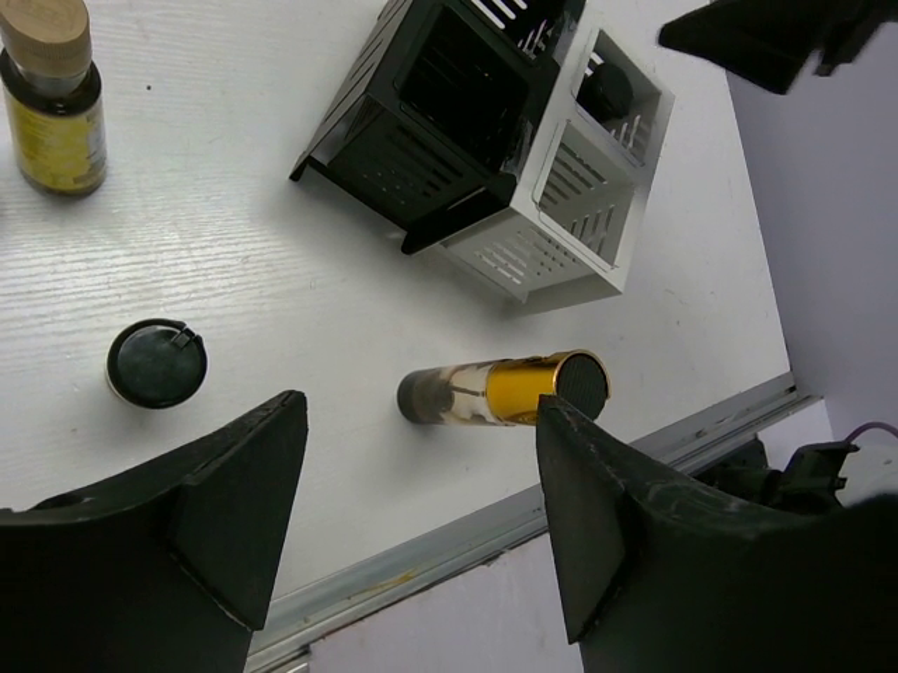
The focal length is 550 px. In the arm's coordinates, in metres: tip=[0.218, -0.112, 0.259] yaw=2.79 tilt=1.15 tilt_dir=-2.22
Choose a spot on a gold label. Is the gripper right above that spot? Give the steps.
Gold label: pixel (61, 150)
Spot straight below the gripper: (217, 424)
Error right in the picture ≈ -0.098 m
Error up in the picture ≈ 0.129 m
Picture right, in the arm's axes = (cos(yaw), sin(yaw)) = (cos(2.79), sin(2.79)) = (-0.939, 0.344)
Picture up, in the arm's axes = (-sin(yaw), cos(yaw)) = (-0.344, -0.939)
Move = error right × picture right + error up × picture up = -0.098 × (-0.939, 0.344) + 0.129 × (-0.344, -0.939) = (0.048, -0.155) m
Goal = tip + move = (0.218, -0.112) + (0.048, -0.155) = (0.266, -0.267) m
Length of the move = √(0.048² + (-0.155)²) = 0.162 m
Lined up (within 0.02 m)? 0.162 ≥ 0.02, so no
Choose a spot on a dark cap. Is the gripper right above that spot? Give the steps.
Dark cap: pixel (157, 363)
Spot straight below the gripper: (217, 424)
Error right in the picture ≈ -0.050 m
Error up in the picture ≈ 0.023 m
Picture right, in the arm's axes = (cos(yaw), sin(yaw)) = (cos(2.79), sin(2.79)) = (-0.939, 0.344)
Picture up, in the arm's axes = (-sin(yaw), cos(yaw)) = (-0.344, -0.939)
Move = error right × picture right + error up × picture up = -0.050 × (-0.939, 0.344) + 0.023 × (-0.344, -0.939) = (0.039, -0.039) m
Goal = tip + move = (0.218, -0.112) + (0.039, -0.039) = (0.257, -0.151) m
Length of the move = √(0.039² + (-0.039)²) = 0.055 m
Lined up (within 0.02 m)? 0.055 ≥ 0.02, so no
